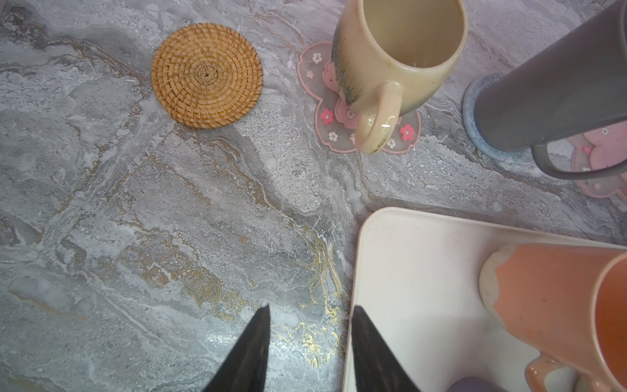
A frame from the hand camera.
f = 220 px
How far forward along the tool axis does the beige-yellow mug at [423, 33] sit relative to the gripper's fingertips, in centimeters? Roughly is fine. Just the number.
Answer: 17
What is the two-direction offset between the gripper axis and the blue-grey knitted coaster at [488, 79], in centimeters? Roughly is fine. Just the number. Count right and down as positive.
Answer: [+22, -8]
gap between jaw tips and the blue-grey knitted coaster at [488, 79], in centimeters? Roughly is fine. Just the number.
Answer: 33
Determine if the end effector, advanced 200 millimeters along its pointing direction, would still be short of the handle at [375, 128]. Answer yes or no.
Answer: no
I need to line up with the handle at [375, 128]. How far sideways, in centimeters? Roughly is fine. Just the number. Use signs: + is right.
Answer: +5
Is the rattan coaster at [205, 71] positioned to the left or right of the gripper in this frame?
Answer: left
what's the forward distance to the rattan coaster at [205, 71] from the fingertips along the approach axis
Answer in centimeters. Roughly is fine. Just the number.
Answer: 19
